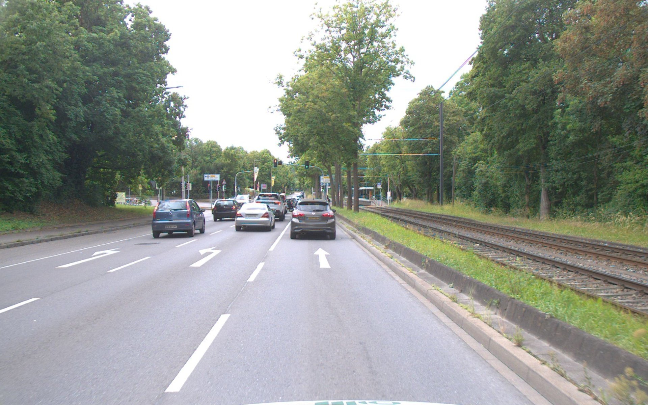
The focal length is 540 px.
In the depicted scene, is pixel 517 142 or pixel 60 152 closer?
pixel 60 152

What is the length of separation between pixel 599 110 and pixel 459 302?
24745 mm

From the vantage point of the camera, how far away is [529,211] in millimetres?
37600

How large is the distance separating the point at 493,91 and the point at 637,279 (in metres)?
23.1

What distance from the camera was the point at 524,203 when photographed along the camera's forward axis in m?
37.8

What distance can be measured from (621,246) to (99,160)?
3842 centimetres

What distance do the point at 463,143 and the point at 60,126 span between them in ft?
133

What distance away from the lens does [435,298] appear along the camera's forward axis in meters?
8.42

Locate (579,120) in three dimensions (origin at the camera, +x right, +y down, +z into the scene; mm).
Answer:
(12741, -3819, 27779)

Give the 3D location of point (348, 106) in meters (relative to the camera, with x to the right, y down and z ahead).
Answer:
(1.33, -6.25, 38.44)

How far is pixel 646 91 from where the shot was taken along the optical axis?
785 inches

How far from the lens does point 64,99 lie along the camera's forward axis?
90.4ft

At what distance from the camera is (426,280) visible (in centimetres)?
970

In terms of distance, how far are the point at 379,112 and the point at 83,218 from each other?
25.9 m

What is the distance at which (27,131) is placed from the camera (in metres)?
25.2

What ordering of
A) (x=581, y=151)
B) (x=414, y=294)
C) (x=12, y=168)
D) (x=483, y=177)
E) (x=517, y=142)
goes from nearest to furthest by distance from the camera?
1. (x=414, y=294)
2. (x=12, y=168)
3. (x=581, y=151)
4. (x=517, y=142)
5. (x=483, y=177)

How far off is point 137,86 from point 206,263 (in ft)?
68.3

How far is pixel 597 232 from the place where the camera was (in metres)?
22.7

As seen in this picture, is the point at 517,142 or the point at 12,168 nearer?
the point at 12,168

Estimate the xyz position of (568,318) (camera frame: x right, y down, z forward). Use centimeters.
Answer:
(242, 114, 550)

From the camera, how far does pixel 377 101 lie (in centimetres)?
4445

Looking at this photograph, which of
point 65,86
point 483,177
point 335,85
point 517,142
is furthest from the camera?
point 483,177

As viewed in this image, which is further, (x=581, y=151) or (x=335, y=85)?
(x=335, y=85)
